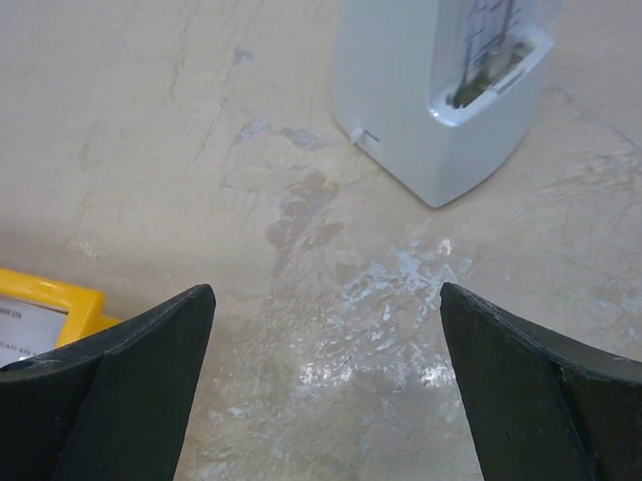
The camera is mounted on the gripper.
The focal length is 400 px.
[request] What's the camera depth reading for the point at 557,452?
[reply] 74 millimeters.
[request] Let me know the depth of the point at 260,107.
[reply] 285 millimeters.
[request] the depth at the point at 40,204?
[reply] 270 millimeters.
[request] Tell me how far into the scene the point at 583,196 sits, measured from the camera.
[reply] 242 millimeters.
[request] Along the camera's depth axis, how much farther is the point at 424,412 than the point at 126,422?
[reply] 119 millimeters.
